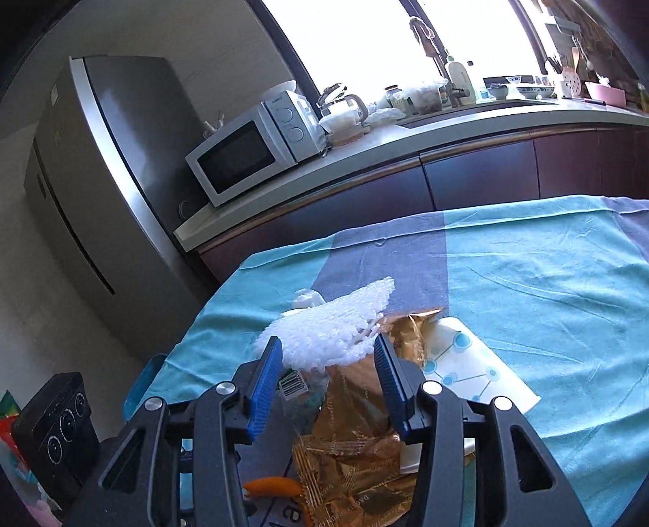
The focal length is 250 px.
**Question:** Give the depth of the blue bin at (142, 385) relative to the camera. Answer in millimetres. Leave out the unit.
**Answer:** 445

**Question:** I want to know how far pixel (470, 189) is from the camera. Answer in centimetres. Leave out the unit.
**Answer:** 51.7

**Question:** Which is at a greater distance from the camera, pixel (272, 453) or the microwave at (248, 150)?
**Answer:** microwave at (248, 150)

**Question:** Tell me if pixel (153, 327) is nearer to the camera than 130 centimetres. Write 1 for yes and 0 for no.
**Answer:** 1

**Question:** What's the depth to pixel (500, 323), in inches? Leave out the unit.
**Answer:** 6.4

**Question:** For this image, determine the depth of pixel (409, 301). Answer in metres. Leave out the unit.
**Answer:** 0.231

